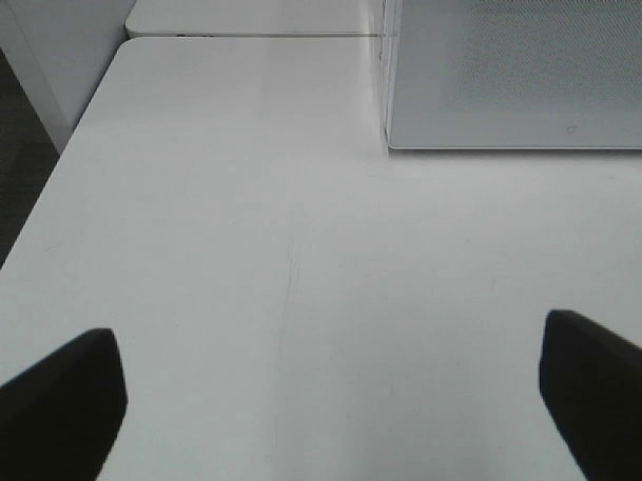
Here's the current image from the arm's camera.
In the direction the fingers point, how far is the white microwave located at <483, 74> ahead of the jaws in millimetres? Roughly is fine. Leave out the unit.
392
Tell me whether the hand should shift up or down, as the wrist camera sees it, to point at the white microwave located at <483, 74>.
up
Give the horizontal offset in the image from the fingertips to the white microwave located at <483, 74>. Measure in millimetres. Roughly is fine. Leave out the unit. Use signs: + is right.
140
